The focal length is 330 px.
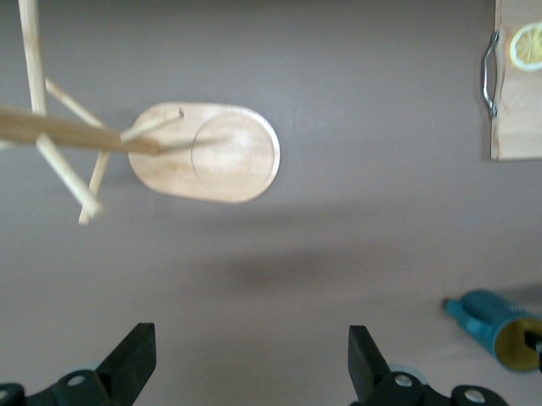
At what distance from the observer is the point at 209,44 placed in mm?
461

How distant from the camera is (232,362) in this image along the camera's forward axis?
0.52 metres

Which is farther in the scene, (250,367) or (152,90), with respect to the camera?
(250,367)

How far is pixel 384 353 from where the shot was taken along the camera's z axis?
52.1cm

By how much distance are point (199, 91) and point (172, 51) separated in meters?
0.07

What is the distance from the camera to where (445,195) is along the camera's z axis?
1.608 ft

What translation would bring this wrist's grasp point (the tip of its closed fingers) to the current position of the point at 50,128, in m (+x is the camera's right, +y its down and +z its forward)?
(-0.156, -0.120, 0.077)

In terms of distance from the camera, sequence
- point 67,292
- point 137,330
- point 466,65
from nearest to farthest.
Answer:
point 137,330 → point 466,65 → point 67,292

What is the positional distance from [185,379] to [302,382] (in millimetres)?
189

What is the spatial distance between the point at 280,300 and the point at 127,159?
31.3 cm

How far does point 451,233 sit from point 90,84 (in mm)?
578

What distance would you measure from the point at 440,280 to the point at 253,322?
0.30 m

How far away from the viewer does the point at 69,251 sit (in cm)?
49.7

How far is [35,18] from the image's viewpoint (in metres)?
0.22

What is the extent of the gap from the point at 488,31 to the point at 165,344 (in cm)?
66.7

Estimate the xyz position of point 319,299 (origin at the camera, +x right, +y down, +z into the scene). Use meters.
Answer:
(0.071, 0.145, 0.508)

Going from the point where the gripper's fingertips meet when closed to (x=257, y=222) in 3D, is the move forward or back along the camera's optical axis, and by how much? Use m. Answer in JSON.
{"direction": "forward", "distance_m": 0.329}

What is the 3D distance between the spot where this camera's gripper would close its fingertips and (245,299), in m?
0.35

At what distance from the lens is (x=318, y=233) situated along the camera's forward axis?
1.626 feet

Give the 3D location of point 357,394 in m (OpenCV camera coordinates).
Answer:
(0.034, 0.076, 0.131)

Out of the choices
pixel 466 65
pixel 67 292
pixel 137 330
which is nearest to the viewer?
pixel 137 330

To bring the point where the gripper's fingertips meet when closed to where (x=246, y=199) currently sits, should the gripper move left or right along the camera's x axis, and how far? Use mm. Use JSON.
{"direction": "left", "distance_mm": 29}

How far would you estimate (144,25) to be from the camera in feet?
1.50

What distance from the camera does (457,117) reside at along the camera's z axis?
1.560ft

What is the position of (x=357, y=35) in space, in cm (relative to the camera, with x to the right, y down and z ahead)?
(11.9, -24.2, 46.1)

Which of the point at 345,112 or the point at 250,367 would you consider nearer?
the point at 345,112

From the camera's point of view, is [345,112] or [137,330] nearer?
[137,330]
